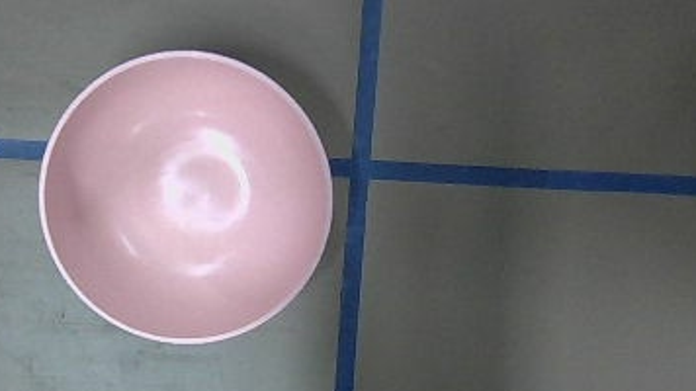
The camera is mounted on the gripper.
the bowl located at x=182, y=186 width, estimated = 13.5 centimeters
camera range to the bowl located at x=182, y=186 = 46.2 centimeters
